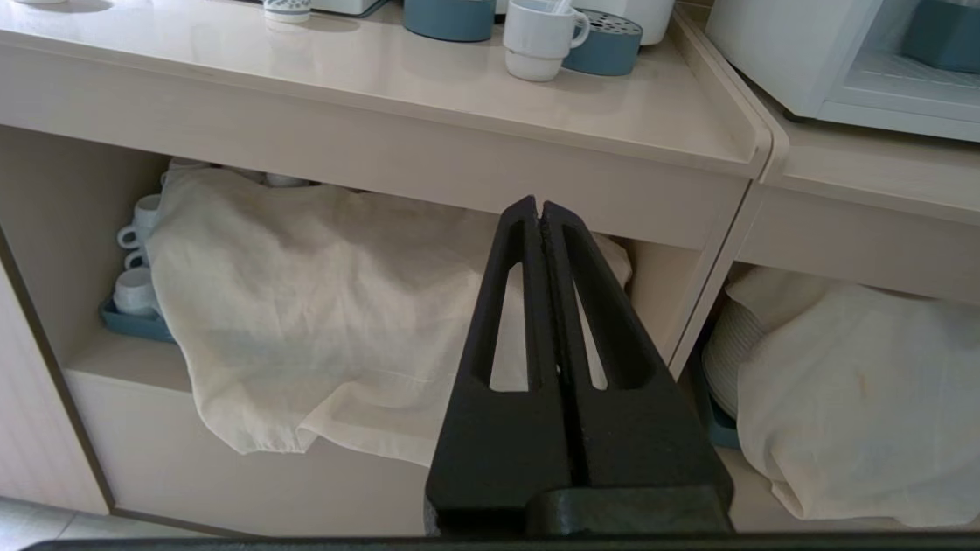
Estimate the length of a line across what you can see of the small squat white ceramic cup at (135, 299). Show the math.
Real span ≈ 7.3 cm
Edge pixels: (128, 270), (140, 316)
Apparent span = √((140 - 128)² + (316 - 270)²) = 48 px
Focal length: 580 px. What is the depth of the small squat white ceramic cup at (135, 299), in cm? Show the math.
Distance = focal length × real span / apparent span = 580 × 7.3 / 48 = 88.2 cm
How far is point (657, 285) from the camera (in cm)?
72.0
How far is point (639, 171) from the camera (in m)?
0.541
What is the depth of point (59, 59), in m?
0.550
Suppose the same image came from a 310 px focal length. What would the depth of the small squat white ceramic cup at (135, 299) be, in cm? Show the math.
Distance = focal length × real span / apparent span = 310 × 7.3 / 48 = 47.1 cm
